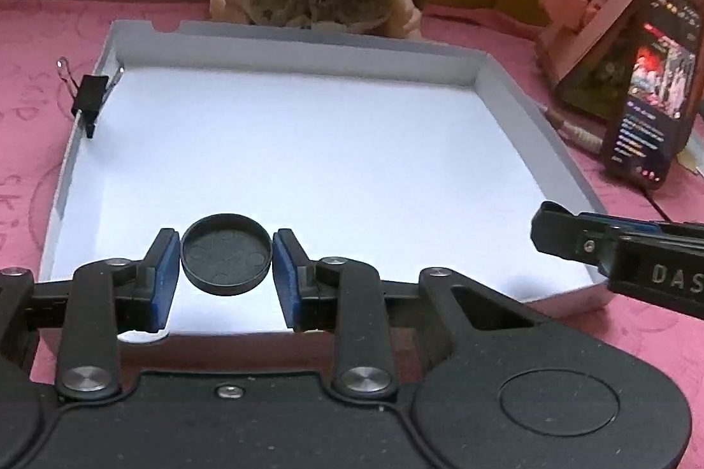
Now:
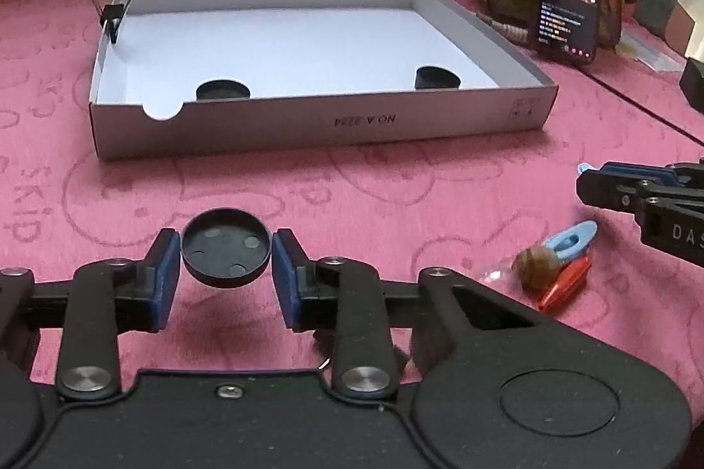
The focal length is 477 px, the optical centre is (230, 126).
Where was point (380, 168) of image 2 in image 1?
hidden
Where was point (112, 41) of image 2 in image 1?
[87, 134]
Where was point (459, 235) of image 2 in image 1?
out of view
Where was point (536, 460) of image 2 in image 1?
on the gripper
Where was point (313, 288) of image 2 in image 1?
on the gripper
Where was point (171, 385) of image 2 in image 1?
on the gripper
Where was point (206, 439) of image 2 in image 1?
on the gripper
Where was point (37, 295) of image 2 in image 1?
on the gripper
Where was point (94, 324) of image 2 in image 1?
on the gripper
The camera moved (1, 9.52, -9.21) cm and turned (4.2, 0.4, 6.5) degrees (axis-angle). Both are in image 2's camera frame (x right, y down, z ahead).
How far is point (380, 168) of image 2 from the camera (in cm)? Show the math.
In image 1: hidden, so can't triangulate
Depth by eye ≈ 25.4 cm
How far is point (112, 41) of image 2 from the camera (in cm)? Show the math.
In image 1: (87, 134)
Lens distortion: small
Corrected for the turn = (87, 134) rotated by (-4.2, -0.4, -6.5) degrees = (86, 186)
Parallax in y = 186 − 41 = 145 px
Pixels from centre = 186 − 126 = 60 px
Depth = (focal length × move down − pixels from centre × move ahead) ÷ parallax = (477 × 9.52 − 60 × (-9.21)) ÷ 145 = (4541.04 − (-552.6)) ÷ 145 = 5093.64 ÷ 145 = 35.1 cm
